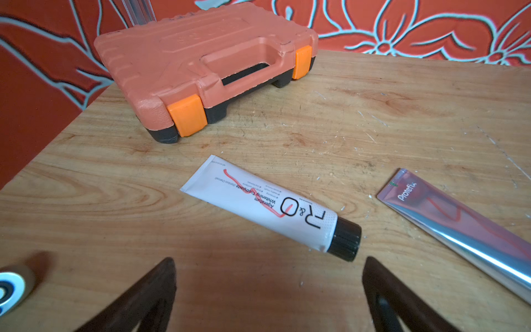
- Which image half, left or right, should the arm drop a lid in so it shares a side with the pink toothpaste tube at <465, 231>?
- right
- Which direction, right or left, would the pink toothpaste tube at <465, 231> travel in this view if relocated to the gripper's other side?
- left
